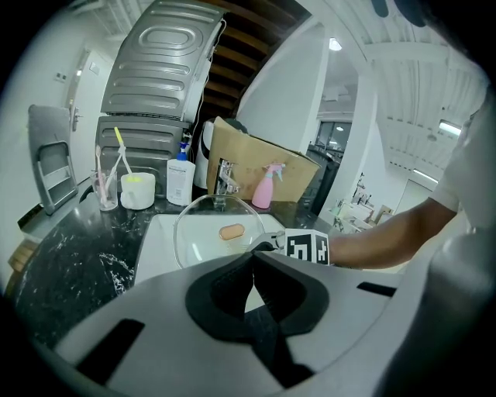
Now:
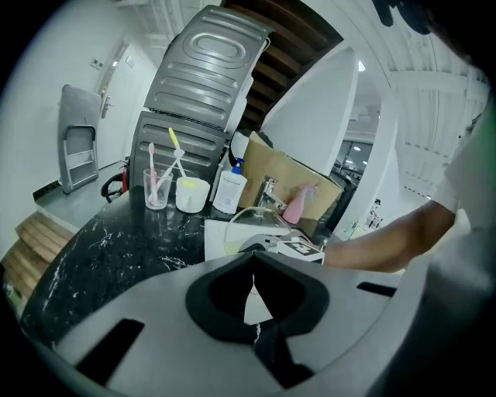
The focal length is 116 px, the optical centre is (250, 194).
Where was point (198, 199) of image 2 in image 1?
[144, 194]
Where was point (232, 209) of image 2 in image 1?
[185, 200]
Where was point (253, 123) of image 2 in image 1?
[228, 111]
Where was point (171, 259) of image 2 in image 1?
[107, 255]
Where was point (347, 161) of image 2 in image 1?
[331, 142]
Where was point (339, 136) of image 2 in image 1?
[311, 113]
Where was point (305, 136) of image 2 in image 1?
[278, 117]
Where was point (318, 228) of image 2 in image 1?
[297, 211]
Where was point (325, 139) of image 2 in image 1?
[298, 116]
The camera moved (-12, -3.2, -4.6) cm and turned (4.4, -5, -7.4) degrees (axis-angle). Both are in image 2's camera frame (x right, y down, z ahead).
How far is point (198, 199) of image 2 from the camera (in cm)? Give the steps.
Match in image 1: (144, 194)
Lens distortion: too large to triangulate
Depth by eye ≈ 32.6 cm
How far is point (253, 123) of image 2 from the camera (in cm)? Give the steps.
Match in image 1: (228, 111)
Lens distortion: too large to triangulate
Depth by eye ≈ 219.9 cm
